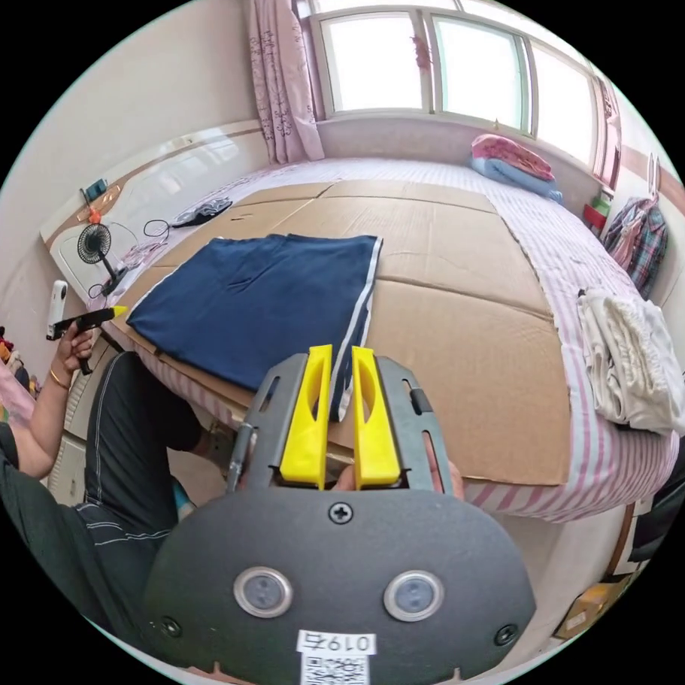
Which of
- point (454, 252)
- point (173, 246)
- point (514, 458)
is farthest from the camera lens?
point (173, 246)

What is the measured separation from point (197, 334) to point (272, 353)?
0.737 feet

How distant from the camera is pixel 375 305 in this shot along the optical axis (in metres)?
0.432

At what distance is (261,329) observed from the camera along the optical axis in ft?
1.361

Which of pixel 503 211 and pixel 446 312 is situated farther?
pixel 503 211

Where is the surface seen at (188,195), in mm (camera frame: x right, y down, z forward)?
(-1497, -1458, 1449)

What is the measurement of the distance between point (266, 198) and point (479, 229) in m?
1.226

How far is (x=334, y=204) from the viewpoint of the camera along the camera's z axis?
0.867 m

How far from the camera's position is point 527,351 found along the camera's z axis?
0.327m

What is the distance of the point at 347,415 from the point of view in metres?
0.309

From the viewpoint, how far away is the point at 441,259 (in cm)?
51.5

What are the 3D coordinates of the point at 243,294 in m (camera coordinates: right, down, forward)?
(-0.247, -0.122, 0.489)

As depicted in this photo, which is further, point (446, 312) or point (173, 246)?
point (173, 246)

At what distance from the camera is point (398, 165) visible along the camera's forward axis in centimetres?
161.2

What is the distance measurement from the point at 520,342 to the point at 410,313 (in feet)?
0.787

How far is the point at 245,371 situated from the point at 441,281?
0.467 m

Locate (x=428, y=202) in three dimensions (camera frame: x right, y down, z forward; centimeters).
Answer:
(39.7, -63.9, 80.8)

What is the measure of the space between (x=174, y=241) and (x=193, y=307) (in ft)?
3.311

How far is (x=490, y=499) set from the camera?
0.793 feet

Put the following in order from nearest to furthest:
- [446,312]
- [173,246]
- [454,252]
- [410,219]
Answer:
[446,312] < [454,252] < [410,219] < [173,246]

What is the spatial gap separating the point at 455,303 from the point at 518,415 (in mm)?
255

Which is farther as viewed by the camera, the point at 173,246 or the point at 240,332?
the point at 173,246

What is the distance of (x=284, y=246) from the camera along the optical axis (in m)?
0.581
